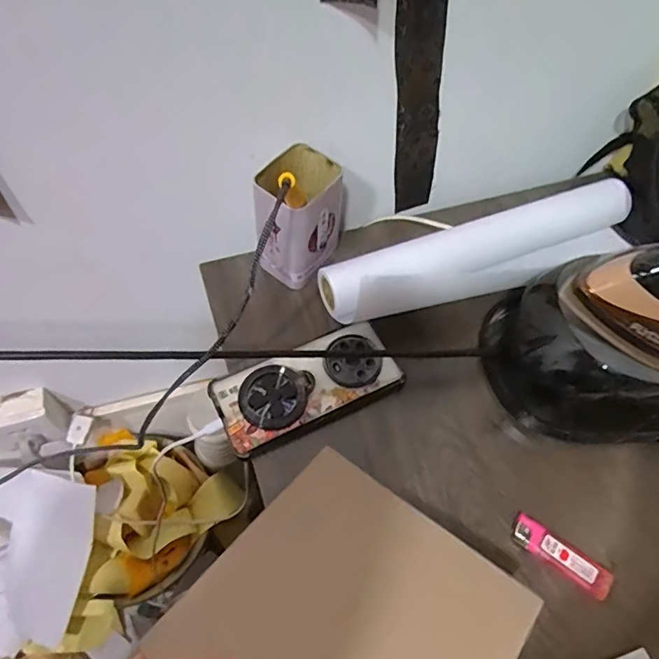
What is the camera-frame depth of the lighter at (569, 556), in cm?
38.5
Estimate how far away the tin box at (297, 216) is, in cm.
48.2
